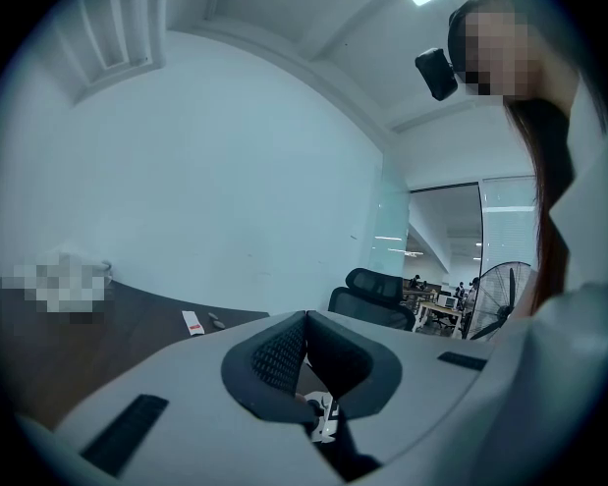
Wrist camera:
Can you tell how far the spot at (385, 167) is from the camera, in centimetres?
approximately 160.7 centimetres

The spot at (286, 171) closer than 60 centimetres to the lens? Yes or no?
no

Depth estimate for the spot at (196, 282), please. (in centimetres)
approximately 70.5 centimetres

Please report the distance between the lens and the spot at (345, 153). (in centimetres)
approximately 126.8 centimetres

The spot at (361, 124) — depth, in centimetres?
approximately 183.7 centimetres

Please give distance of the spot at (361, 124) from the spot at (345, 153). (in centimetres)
approximately 123.8 centimetres

